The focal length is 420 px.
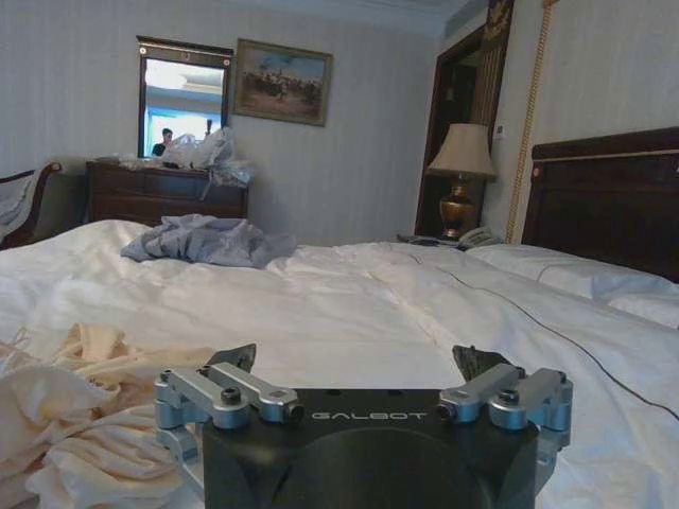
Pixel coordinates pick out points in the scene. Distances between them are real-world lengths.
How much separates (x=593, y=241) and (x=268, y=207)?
8.692 ft

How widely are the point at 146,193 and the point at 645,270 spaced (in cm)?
305.8

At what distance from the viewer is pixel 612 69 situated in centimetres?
178.9

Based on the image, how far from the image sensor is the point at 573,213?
1898 millimetres

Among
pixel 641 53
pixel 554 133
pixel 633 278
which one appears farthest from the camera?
pixel 554 133

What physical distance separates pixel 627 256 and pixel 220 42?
3.322m

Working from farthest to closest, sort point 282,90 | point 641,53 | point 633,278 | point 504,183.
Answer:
point 282,90, point 504,183, point 641,53, point 633,278

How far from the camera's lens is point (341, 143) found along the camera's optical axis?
3.771 m

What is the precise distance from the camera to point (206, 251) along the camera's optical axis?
4.102 feet

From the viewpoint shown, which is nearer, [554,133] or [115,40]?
[554,133]

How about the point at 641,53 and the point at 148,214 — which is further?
the point at 148,214

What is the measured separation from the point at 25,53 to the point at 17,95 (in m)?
0.335

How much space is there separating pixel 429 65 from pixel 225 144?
2.003 metres

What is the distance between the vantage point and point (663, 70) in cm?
156.1

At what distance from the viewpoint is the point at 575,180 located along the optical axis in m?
1.889

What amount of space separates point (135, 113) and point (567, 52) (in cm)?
315.0

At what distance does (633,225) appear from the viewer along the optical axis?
158.3 centimetres

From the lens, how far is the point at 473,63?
3.493 meters

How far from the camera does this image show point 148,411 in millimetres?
371

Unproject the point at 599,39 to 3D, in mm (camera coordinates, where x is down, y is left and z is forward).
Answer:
(-995, -1210, 1876)

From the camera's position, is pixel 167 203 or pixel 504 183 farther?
pixel 167 203

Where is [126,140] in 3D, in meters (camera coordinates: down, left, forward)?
(-0.984, 1.743, 3.466)

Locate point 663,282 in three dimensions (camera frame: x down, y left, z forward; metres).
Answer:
(0.084, -1.108, 1.385)
